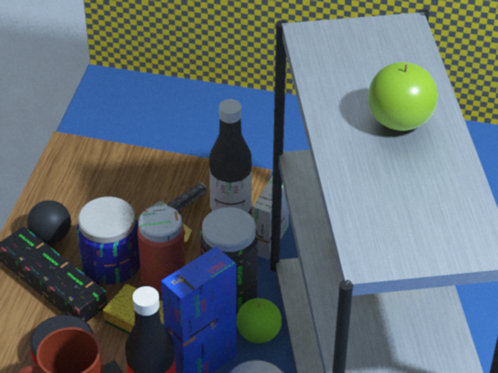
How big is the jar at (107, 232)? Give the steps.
Physical span ≈ 12.3 cm
Endpoints: (106, 196), (110, 283)
Apparent span = √((110 - 106)² + (283 - 196)²) = 87 px
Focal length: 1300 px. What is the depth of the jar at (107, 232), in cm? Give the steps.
Distance from the camera = focal length × physical span / apparent span = 1300 × 12.3 / 87 = 183.8 cm
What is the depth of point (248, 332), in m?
1.74
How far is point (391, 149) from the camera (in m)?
1.40
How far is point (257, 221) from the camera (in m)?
1.83
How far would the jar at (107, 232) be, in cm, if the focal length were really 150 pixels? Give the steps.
Distance from the camera = focal length × physical span / apparent span = 150 × 12.3 / 87 = 21.2 cm
